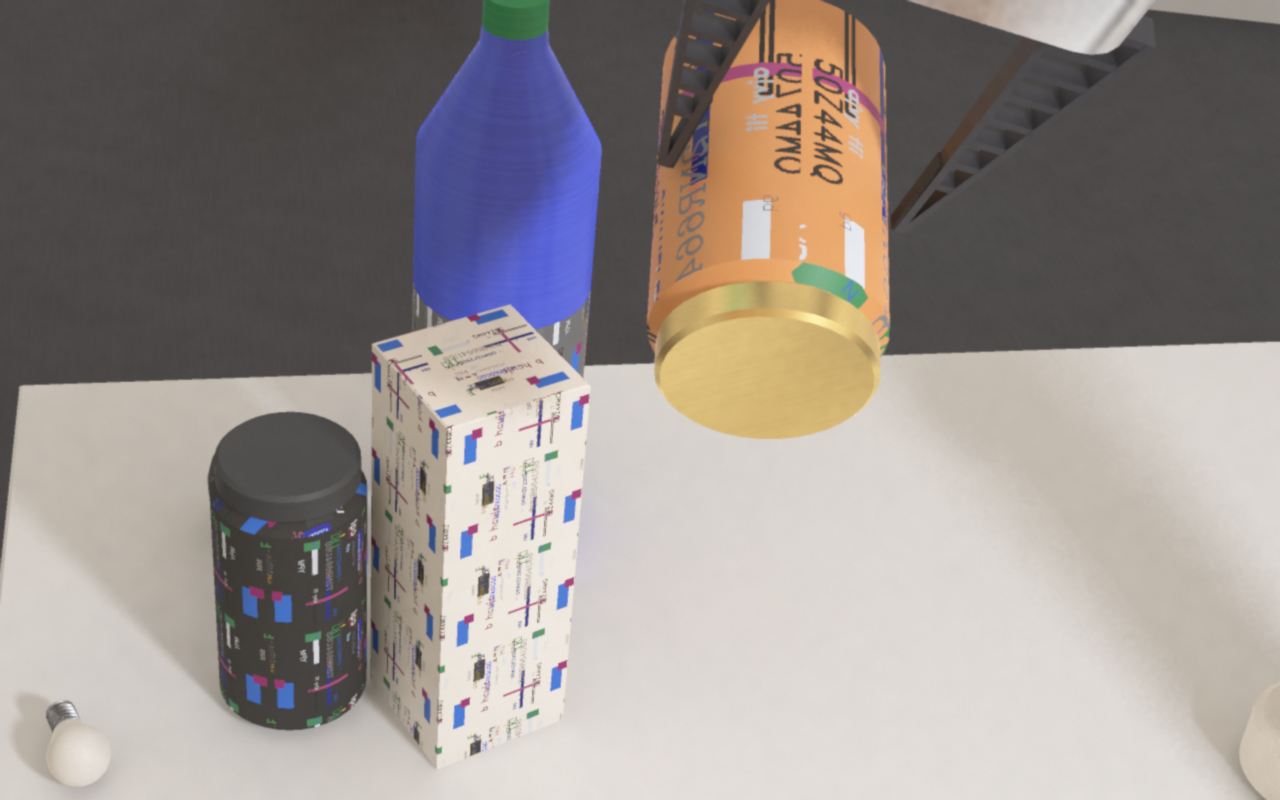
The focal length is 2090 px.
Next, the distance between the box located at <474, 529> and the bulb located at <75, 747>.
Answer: A string stretched from the box located at <474, 529> to the bulb located at <75, 747> would measure 21.1 cm.
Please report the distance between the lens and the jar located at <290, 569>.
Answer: The range from the camera to the jar located at <290, 569> is 92.5 cm.
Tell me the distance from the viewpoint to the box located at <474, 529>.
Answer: The camera's distance to the box located at <474, 529> comes out to 90.2 cm.
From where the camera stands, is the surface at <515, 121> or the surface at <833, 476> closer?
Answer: Of the surface at <515, 121> and the surface at <833, 476>, the shallower in depth is the surface at <515, 121>.
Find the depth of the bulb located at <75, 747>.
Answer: Seen from the camera, the bulb located at <75, 747> lies at a depth of 93.9 cm.
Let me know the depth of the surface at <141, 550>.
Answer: The depth of the surface at <141, 550> is 108.7 cm.
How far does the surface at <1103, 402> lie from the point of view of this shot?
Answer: The range from the camera to the surface at <1103, 402> is 126.3 cm.
